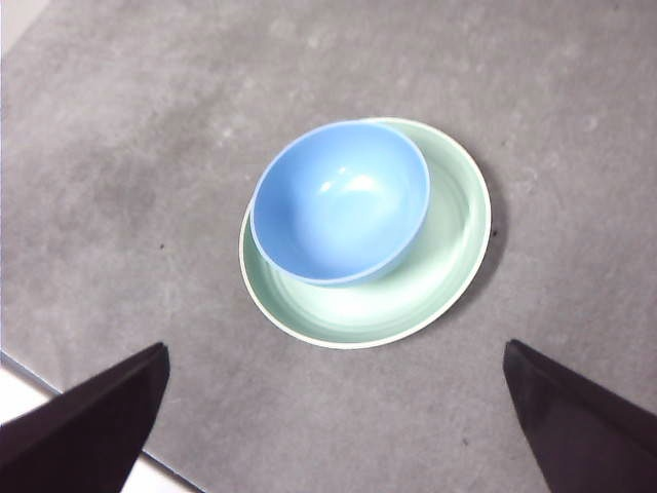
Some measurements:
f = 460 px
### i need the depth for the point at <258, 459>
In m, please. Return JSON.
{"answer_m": 0.331}

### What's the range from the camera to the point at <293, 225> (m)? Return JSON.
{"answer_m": 0.387}

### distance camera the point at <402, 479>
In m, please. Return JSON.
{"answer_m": 0.298}

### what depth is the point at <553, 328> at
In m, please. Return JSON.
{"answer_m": 0.309}

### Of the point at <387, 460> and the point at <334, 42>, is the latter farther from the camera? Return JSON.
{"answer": true}

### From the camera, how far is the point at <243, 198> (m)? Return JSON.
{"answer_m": 0.438}

